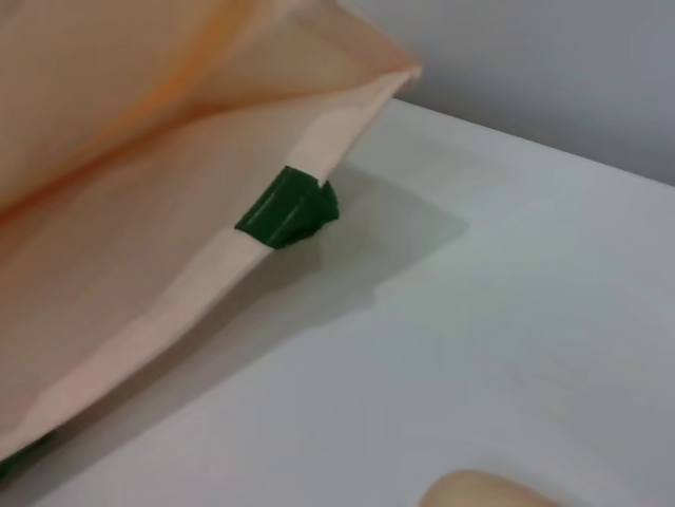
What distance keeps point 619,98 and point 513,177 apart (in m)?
0.078

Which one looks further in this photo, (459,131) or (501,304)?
(459,131)

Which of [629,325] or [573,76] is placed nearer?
[629,325]

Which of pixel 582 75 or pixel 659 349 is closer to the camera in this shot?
pixel 659 349

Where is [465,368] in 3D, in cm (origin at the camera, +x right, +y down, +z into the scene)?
(5.7, 5.4, 30.3)

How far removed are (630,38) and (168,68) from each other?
0.261 metres

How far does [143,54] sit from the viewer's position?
0.336 m

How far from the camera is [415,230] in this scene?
378 mm

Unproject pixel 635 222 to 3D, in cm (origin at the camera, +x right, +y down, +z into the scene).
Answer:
(16.3, -1.8, 36.2)

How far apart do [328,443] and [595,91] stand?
0.274 metres

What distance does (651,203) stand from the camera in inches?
14.65

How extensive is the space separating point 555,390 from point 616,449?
3.4cm

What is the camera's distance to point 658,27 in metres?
0.351

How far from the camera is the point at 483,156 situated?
426 millimetres

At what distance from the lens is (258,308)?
347mm

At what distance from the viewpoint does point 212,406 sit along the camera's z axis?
30.3cm

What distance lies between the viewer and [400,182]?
0.417 m

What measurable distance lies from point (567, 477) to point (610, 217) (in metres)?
0.165

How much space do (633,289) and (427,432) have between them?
134mm

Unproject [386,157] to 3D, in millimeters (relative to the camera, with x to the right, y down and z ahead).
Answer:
(29, -67, 439)

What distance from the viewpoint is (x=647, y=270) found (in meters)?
0.334
